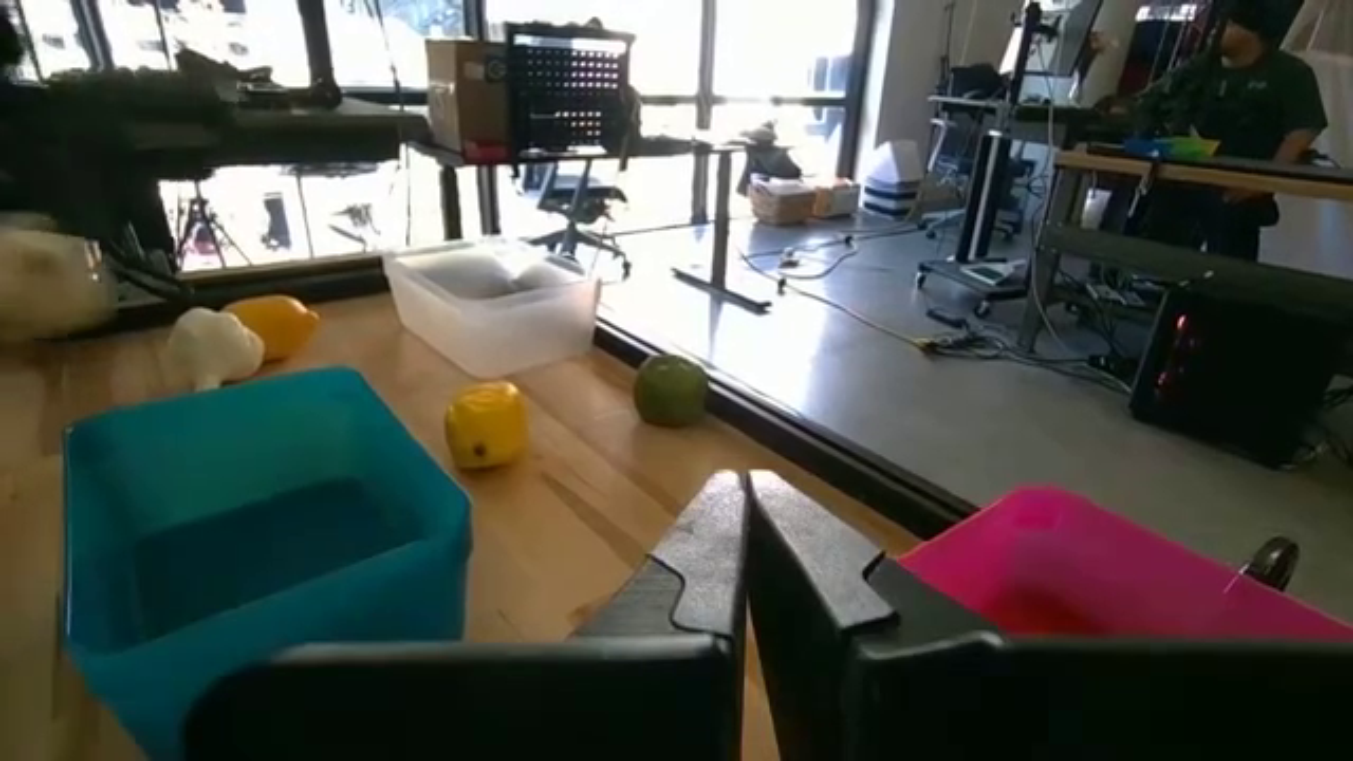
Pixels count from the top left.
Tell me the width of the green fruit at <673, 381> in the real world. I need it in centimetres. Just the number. 4.9
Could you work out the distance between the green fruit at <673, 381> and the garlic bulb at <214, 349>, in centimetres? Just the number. 32.9
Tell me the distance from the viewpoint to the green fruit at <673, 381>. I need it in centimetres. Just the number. 46.4
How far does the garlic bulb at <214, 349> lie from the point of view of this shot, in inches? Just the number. 19.1
